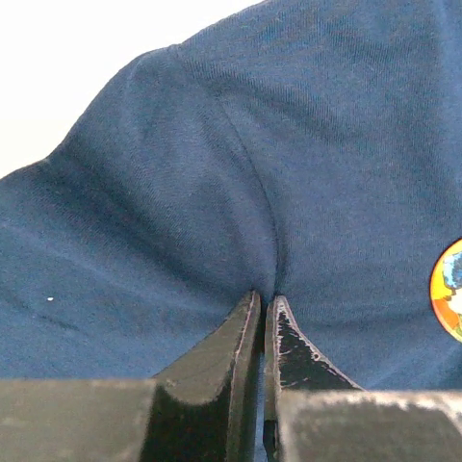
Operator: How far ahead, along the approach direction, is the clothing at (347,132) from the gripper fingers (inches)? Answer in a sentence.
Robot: The remaining forward travel before the fingers are even with the clothing at (347,132) is 1.0 inches.
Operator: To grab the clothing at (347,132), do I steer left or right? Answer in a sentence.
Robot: Aligning the TCP with the clothing at (347,132) requires a shift to the right.
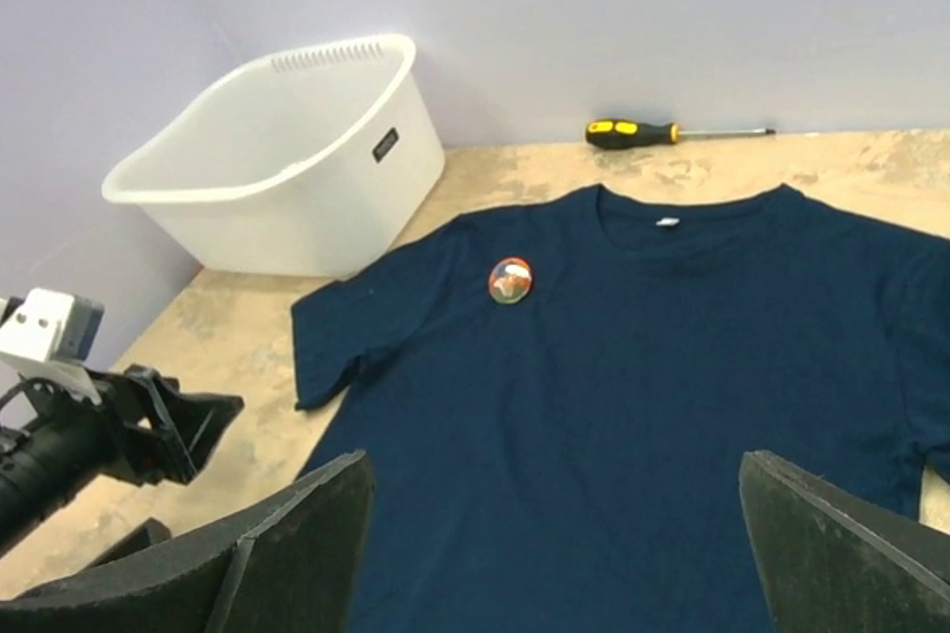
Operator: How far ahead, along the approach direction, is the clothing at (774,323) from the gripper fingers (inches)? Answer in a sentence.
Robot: The remaining forward travel before the fingers are even with the clothing is 11.5 inches.
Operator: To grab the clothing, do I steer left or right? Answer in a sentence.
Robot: Aligning the TCP with the clothing requires a shift to the right.
